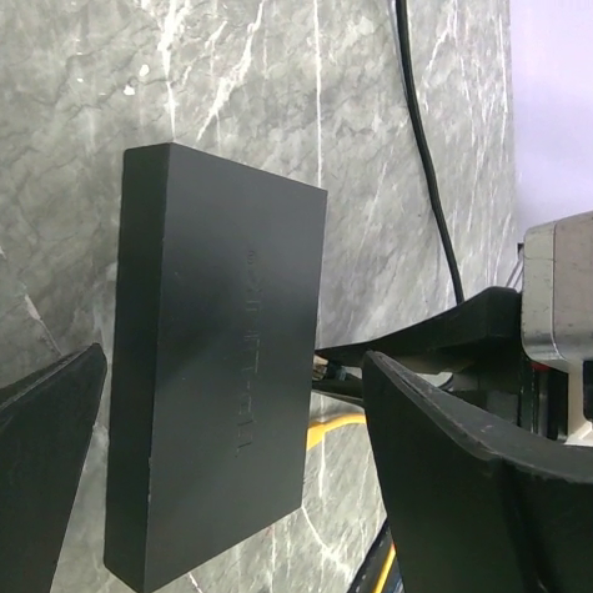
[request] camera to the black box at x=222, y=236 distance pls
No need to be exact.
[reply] around 7 inches
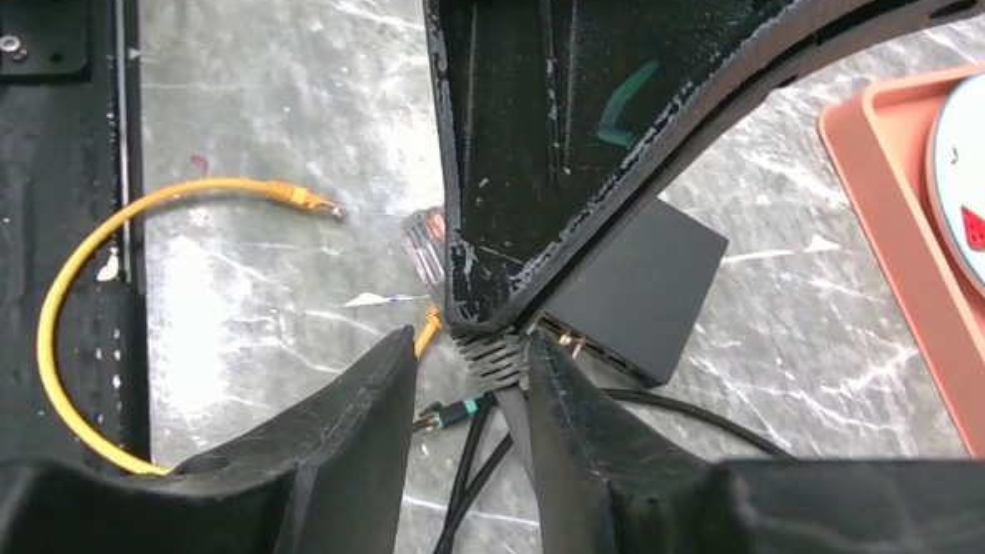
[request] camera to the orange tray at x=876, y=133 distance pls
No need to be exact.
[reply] around 17 inches
